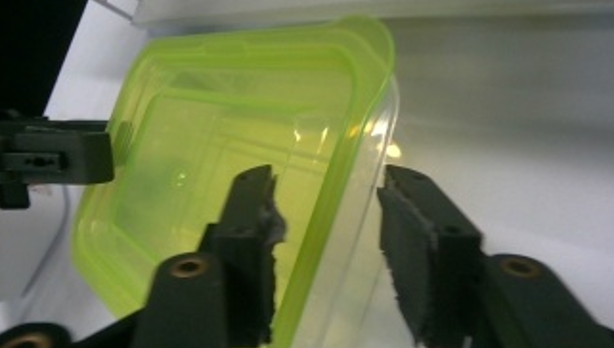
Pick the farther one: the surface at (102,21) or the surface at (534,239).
surface at (102,21)

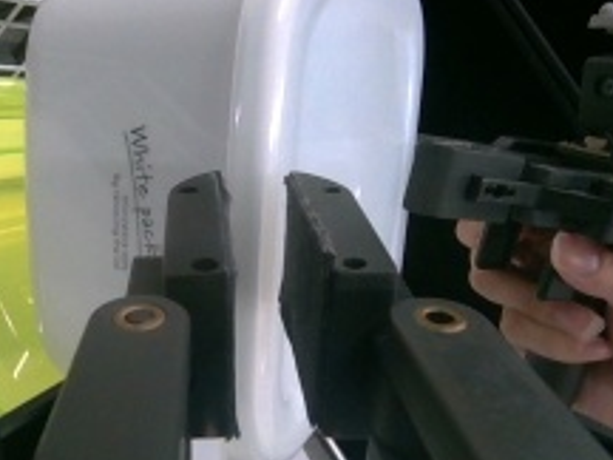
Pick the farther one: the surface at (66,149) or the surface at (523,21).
surface at (523,21)

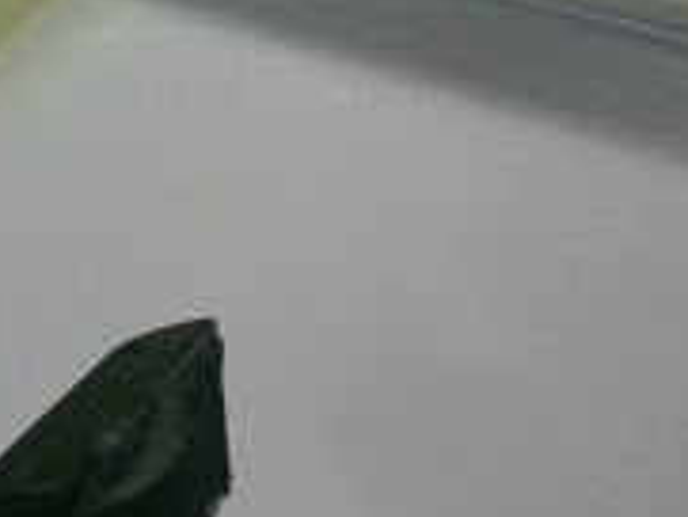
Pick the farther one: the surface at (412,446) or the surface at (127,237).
surface at (127,237)

